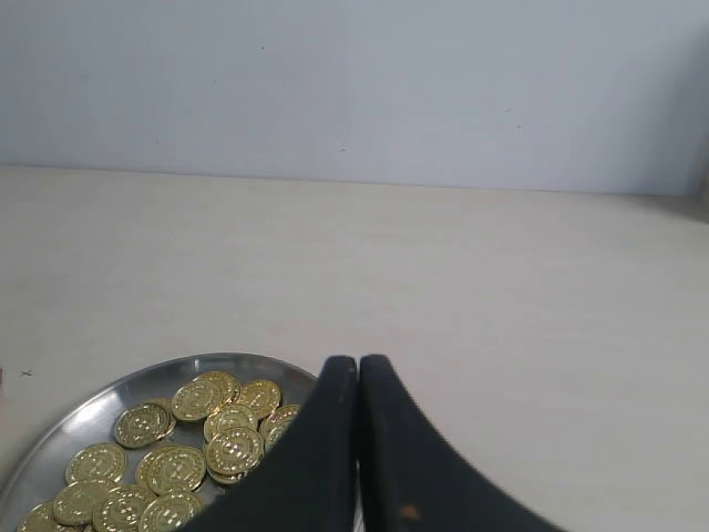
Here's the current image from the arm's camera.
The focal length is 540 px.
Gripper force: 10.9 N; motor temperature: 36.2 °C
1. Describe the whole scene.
A round, shiny metal plate holding a pile of gold-coloured coins sits at the lower left on a pale, mostly empty surface. Dark gripper fingers reach in from the bottom, partly covering the plate. A plain, light bluish-grey wall fills the background.
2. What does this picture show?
Gold-coloured coins lie on a round silver metal plate on a pale surface, with a dark gripper in front.
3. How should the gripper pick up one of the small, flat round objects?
Pinch a single one gently by its opposite edges, taking one from the top so the others don't slide.
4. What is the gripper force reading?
The gripper force is 10.9 N.
5. which is deeper the plate near (116, 390) or the point at (688, 153)
the point at (688, 153)
6. camera to the point at (150, 273) distance pls
52.8 centimeters
